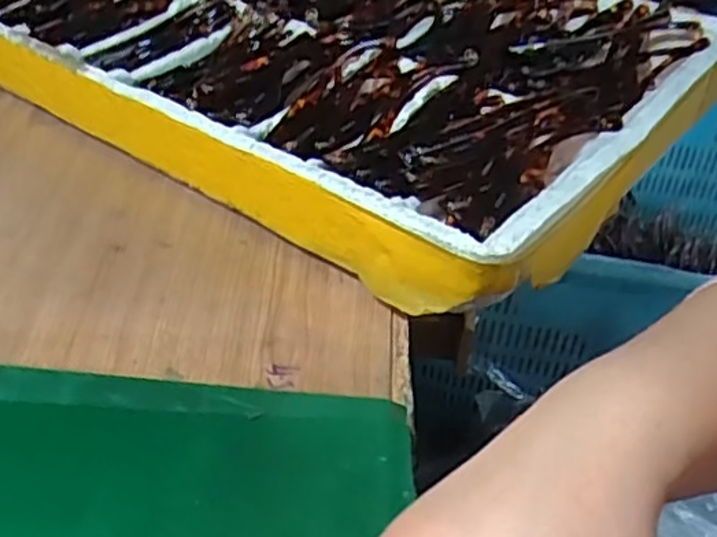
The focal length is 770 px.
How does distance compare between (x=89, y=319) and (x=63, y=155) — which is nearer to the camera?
(x=89, y=319)

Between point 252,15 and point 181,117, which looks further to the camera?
point 252,15

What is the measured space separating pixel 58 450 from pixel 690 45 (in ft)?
1.758

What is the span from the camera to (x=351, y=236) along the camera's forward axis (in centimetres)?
45.7

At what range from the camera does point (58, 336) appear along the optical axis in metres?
0.436

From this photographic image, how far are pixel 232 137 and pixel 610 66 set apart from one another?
31.1 centimetres

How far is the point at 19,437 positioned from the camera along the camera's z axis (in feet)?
1.229

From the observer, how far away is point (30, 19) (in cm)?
67.6

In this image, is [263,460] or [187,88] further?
[187,88]

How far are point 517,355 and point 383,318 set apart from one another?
43.7 centimetres

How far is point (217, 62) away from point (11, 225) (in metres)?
0.239

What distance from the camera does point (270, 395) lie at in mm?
408

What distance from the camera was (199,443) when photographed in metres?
0.379

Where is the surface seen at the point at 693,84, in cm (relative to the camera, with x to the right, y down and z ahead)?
(21.9, -12.0, 54.3)

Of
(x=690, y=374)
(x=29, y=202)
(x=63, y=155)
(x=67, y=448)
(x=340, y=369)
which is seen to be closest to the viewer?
(x=690, y=374)

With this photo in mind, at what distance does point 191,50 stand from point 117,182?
0.141m

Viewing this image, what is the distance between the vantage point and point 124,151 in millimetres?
590

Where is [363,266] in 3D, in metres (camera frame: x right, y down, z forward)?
(0.003, -0.001, 0.458)

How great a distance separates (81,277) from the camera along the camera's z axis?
47.9 cm

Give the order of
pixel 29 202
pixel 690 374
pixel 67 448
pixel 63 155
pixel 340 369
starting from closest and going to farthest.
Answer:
pixel 690 374
pixel 67 448
pixel 340 369
pixel 29 202
pixel 63 155

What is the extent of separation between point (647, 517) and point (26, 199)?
47.7 cm

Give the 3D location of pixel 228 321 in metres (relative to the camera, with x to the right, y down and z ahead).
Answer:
(-0.077, 0.031, 0.447)

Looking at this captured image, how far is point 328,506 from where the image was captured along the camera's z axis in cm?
34.9
